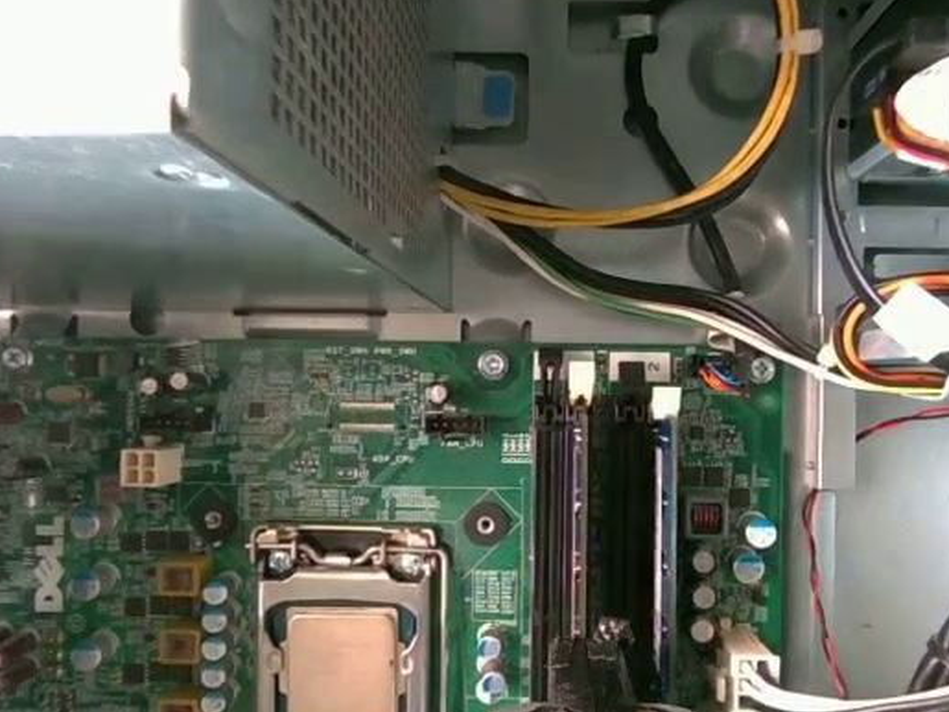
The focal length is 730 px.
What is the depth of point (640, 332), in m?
0.203
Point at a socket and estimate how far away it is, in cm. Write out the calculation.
Position in the image: (308, 589)
Edges: (256, 645), (444, 649)
Apparent size = sqrt((444 - 256)^2 + (649 - 645)^2) = 188 px
True size ≈ 5.0 cm
Depth = focal length * true size / apparent size = 730 * 5.0 / 188 = 19.4 cm
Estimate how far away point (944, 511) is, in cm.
21.1
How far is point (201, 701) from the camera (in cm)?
19.4
